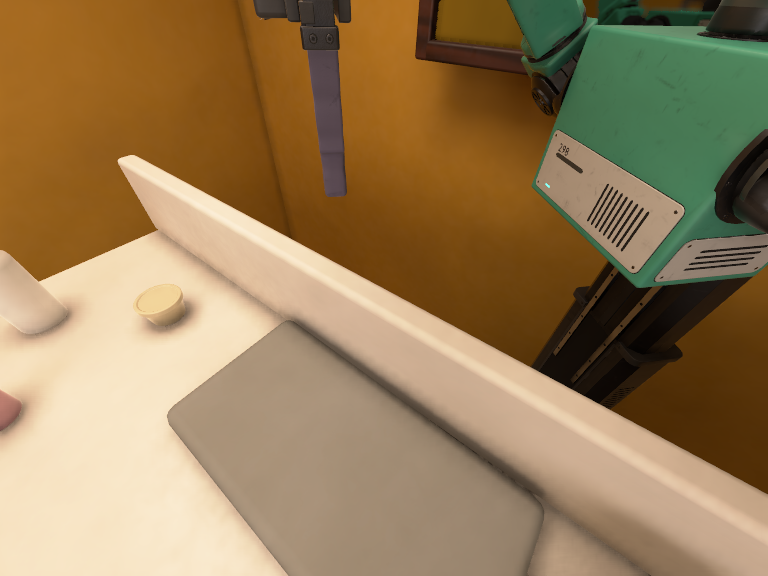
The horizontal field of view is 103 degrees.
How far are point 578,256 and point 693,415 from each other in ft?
2.390

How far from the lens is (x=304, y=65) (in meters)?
1.261

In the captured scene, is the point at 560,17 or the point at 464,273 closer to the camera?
the point at 560,17

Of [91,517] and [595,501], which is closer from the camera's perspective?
[595,501]

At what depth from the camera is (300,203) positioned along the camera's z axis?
182.7 centimetres

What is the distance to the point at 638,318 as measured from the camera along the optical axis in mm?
545

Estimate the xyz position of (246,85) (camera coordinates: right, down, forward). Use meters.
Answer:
(-0.651, -0.958, 1.451)

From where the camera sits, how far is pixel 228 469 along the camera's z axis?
0.360 m

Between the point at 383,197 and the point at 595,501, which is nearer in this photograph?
the point at 595,501

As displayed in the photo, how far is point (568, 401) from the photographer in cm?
28.2

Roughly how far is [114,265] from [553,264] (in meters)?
1.267

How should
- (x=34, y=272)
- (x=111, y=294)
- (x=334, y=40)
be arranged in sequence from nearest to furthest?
1. (x=334, y=40)
2. (x=111, y=294)
3. (x=34, y=272)

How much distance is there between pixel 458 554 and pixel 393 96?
1.248m

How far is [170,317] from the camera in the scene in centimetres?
54.0

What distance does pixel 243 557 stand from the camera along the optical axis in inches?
13.04

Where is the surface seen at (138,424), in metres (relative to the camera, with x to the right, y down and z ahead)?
(-0.342, 0.190, 0.428)

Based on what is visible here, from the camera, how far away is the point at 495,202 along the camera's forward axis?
3.604 feet

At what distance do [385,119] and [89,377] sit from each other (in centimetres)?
115.0

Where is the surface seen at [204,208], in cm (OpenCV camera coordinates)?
(-29.8, -13.2, 50.8)

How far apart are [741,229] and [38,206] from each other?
1751 millimetres

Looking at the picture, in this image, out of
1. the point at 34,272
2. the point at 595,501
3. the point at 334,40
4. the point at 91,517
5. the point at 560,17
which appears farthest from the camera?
the point at 34,272

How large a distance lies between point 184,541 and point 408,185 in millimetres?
1225

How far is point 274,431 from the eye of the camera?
391mm
